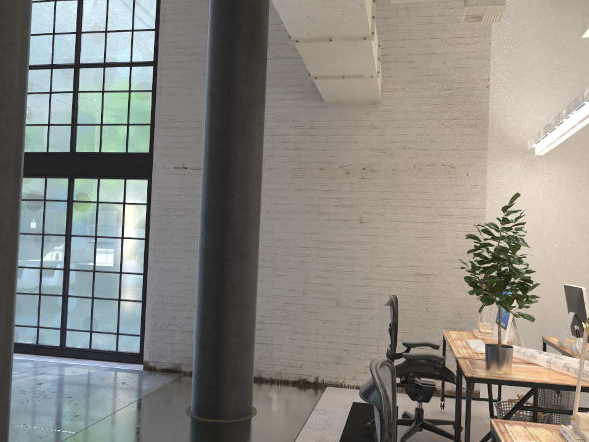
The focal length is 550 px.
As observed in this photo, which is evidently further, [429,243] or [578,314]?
[429,243]

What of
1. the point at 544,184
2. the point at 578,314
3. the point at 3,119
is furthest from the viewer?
the point at 544,184

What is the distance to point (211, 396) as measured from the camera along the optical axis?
176 inches

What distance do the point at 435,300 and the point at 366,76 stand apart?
91.3 inches

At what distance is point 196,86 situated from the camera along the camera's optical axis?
6.18m

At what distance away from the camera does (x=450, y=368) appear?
5463mm

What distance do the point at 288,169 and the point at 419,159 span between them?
139 centimetres

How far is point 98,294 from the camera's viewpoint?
6.62 m

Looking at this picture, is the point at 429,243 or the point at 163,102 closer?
the point at 429,243

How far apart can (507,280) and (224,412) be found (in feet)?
8.25

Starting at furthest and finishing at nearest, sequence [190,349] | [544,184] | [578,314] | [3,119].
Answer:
[190,349] > [544,184] > [578,314] > [3,119]

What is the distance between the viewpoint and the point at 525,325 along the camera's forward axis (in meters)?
5.35

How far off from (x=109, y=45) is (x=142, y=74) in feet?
1.94

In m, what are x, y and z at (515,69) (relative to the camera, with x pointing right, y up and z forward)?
(2.21, 1.51, 5.51)

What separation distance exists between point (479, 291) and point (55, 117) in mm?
5771

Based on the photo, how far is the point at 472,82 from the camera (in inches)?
220

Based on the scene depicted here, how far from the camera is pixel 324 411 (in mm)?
4803

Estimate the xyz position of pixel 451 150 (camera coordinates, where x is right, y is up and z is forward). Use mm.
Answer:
(1600, 713, 5587)

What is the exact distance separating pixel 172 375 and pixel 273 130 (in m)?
2.89

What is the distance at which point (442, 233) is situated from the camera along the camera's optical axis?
556 centimetres

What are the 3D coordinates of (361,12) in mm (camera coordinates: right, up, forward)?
(441, 1373, 3645)

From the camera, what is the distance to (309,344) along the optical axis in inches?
227
